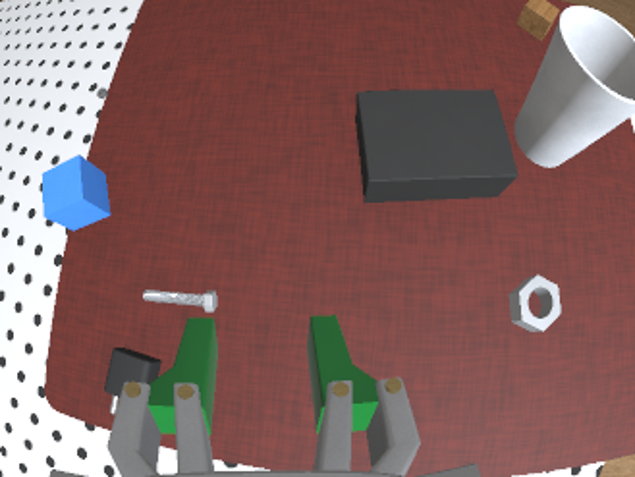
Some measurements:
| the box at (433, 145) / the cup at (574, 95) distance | 0.096 m. |
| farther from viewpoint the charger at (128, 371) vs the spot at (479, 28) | The spot at (479, 28). |
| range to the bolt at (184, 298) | 0.242 m. |
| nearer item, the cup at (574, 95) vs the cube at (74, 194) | The cup. |
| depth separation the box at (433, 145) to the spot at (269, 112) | 0.056 m. |
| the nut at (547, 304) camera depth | 0.229 m. |
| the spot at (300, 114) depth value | 0.283 m. |
